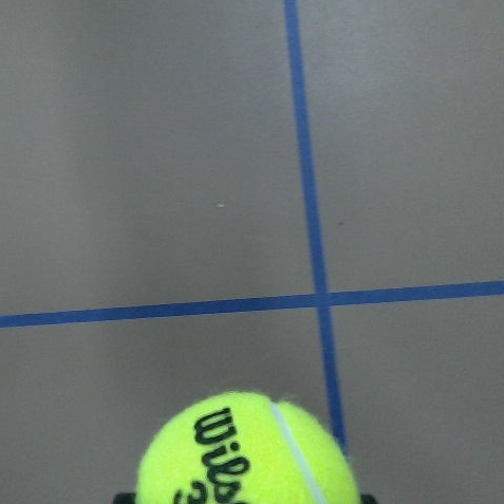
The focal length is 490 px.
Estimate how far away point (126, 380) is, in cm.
37.4
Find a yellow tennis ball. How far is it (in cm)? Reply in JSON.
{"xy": [238, 448], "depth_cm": 11.4}
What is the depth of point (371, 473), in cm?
34.8
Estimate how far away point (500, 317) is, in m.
0.34
